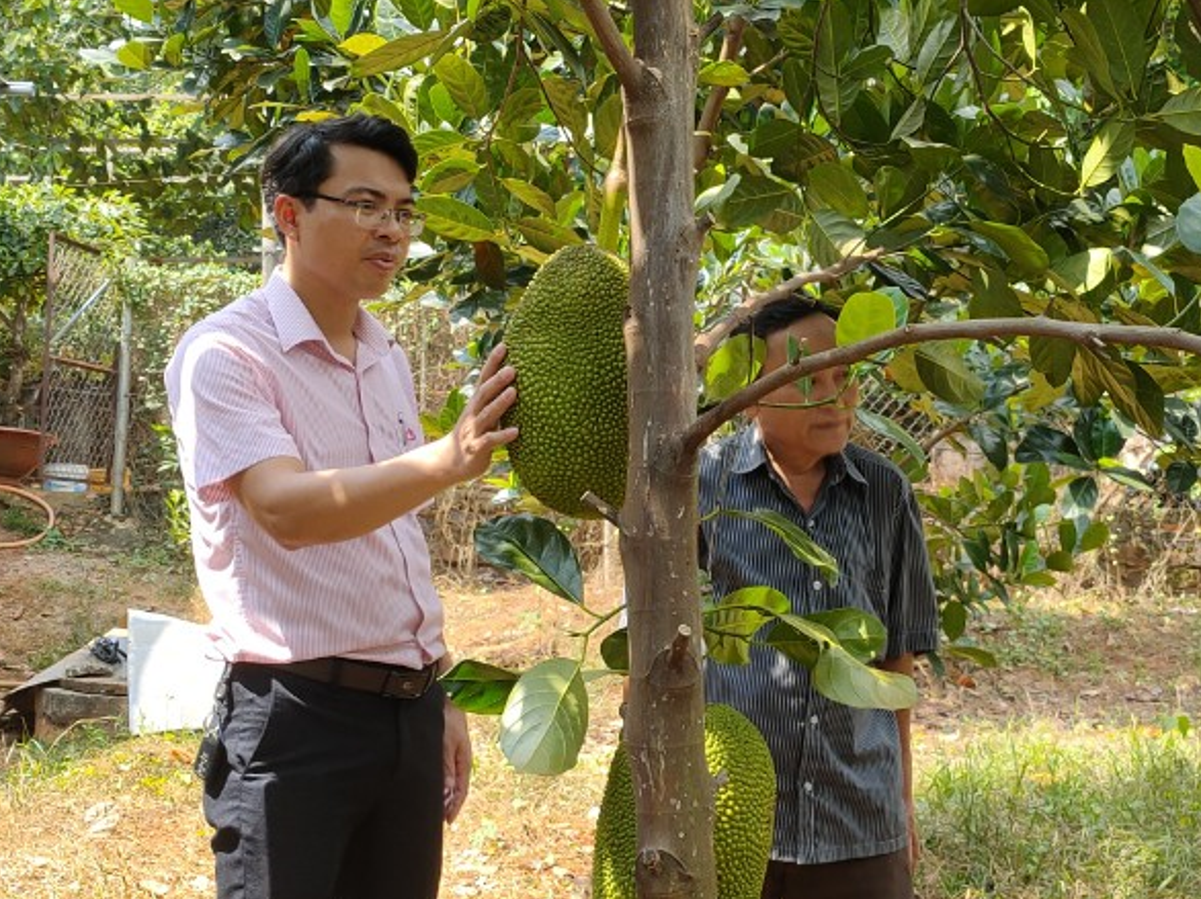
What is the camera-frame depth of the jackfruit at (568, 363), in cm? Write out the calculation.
Edges: (573, 244), (570, 517)
Physical span across the line of sight ≈ 22.1 cm
Span in the image = √((573 - 570)² + (517 - 244)²) = 273 px
Focal length ≈ 1740 px
Depth = focal length · physical span / span in the image = 1740 · 22.1 / 273 = 140.9 cm
